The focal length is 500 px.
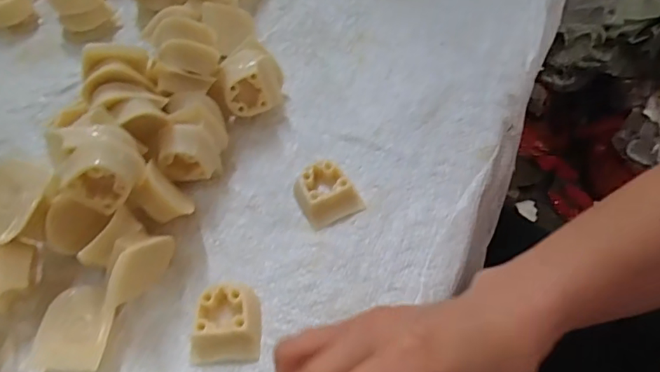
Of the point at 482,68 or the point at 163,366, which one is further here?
the point at 482,68

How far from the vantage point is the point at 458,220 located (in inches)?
12.77

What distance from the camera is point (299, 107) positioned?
389 mm

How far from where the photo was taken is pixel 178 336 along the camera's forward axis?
0.285 m

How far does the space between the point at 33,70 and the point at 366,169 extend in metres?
0.299

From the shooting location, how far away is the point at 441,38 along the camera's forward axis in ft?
1.412

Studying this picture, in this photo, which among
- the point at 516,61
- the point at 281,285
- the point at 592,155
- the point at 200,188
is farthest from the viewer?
the point at 592,155

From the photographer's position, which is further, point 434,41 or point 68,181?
point 434,41

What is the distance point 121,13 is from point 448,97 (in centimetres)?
31.0

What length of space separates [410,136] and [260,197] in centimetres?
11.8

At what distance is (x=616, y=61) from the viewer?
46.84 inches

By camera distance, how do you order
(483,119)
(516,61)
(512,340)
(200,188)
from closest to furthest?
(512,340), (200,188), (483,119), (516,61)

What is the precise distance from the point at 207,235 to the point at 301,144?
3.80 inches

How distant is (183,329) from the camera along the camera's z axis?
0.945 feet

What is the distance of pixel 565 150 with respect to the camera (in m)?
1.284

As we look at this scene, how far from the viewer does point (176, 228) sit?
1.071 feet

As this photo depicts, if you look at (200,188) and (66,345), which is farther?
(200,188)

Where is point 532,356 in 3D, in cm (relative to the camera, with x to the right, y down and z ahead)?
(9.0, 7.6, 22.3)

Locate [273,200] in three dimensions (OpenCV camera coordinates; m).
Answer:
(-0.039, 0.010, 0.342)

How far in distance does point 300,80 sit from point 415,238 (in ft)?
0.549

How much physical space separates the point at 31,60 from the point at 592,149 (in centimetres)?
122.8

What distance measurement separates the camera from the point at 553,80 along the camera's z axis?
4.108 feet

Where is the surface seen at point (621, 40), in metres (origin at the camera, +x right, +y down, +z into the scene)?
(0.643, -0.322, 1.118)
